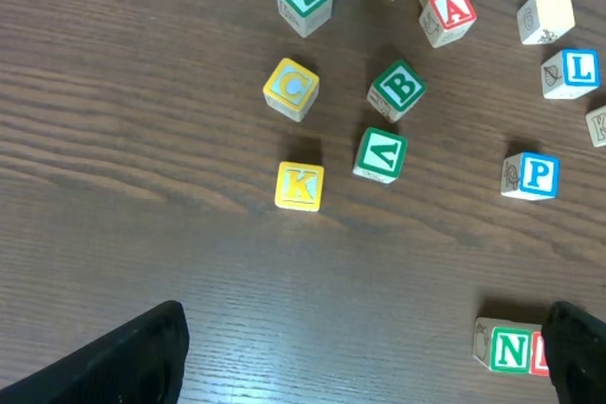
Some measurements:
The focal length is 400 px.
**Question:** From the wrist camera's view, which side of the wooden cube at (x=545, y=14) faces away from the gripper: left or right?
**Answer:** right

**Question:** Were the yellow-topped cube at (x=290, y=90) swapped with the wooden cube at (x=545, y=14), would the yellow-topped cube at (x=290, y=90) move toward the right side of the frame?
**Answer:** yes

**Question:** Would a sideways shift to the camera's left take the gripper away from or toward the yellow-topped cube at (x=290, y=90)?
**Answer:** toward

